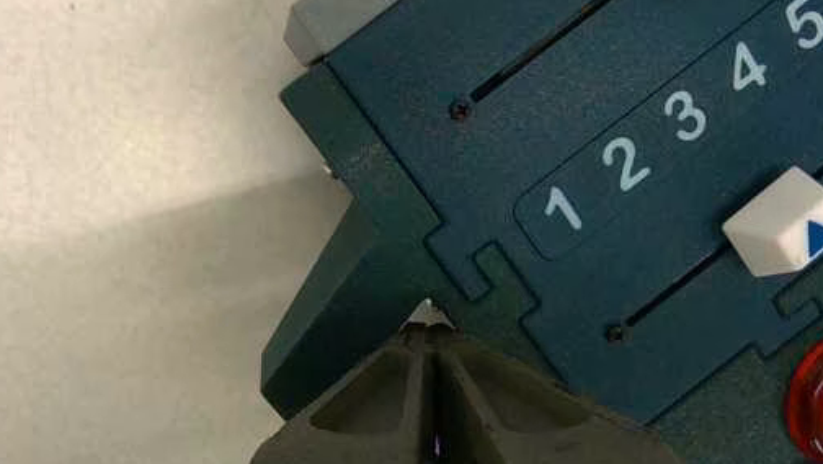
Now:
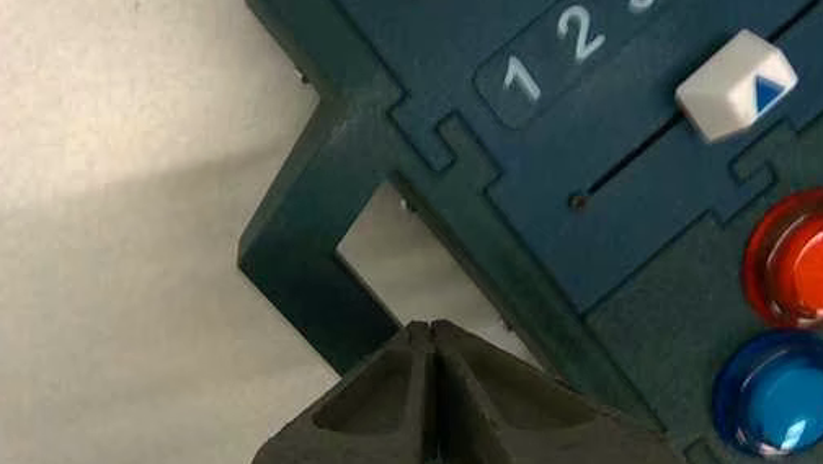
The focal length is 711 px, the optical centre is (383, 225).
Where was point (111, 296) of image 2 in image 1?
[57, 314]
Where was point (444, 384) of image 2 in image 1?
on the gripper
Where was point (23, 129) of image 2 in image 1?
out of view
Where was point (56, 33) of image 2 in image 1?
out of view
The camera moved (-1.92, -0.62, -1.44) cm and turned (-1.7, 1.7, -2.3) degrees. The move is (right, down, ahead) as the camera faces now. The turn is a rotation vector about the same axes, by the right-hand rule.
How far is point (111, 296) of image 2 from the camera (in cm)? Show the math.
In image 1: (57, 314)
Lens distortion: small
With the camera's turn undone = (57, 314) rotated by (1.7, -1.7, 2.3) degrees = (29, 280)
Parallax in x = 29 - 111 = -82 px
Pixels from centre = 29 - 383 = -354 px
Depth = (focal length * move right - pixels from centre * move ahead) / parallax = (711 * (-1.92) - (-354) * (-1.44)) / (-82) = (-1365.12 - 509.76) / (-82) = -1874.88 / (-82) = 22.9 cm
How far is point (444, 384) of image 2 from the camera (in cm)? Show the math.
In image 1: it moves with the camera, so can't triangulate
Depth by eye ≈ 12.1 cm
